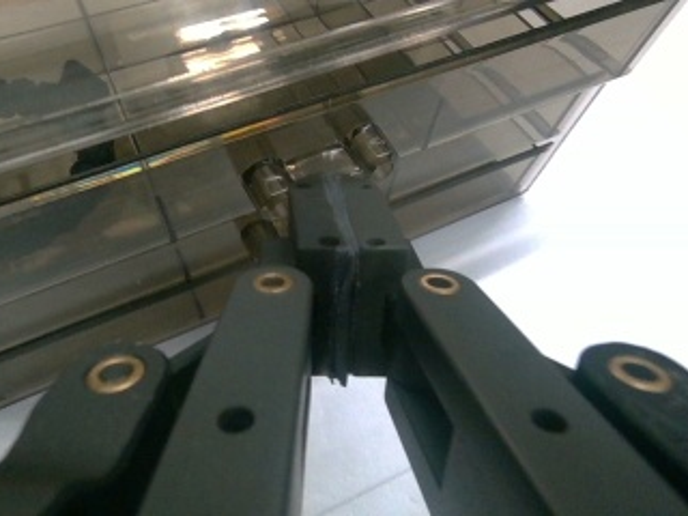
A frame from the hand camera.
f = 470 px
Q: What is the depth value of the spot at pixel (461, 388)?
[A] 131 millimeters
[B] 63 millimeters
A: [B] 63 millimeters
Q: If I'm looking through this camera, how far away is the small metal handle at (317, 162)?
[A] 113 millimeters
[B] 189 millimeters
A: [A] 113 millimeters
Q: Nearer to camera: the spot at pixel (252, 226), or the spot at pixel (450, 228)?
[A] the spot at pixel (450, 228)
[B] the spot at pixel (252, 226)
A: [B] the spot at pixel (252, 226)
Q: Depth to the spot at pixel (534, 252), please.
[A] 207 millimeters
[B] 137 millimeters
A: [A] 207 millimeters
